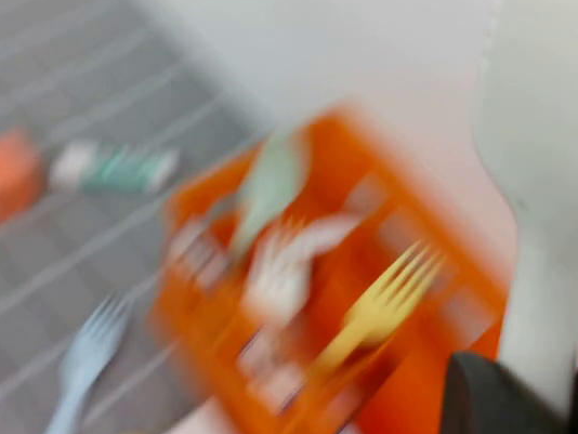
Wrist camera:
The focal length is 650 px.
What's nearer the camera in this picture, the pale knife seen at 546,168 or the point at 176,169?
(A) the point at 176,169
(B) the pale knife seen at 546,168
B

What margin of depth does the point at 80,248 have over the point at 553,337?
(A) 13.7 in
(B) 19.3 in
A

Given the point at 536,252 and the point at 14,207, return the one closer to the camera.
(A) the point at 14,207
(B) the point at 536,252
B

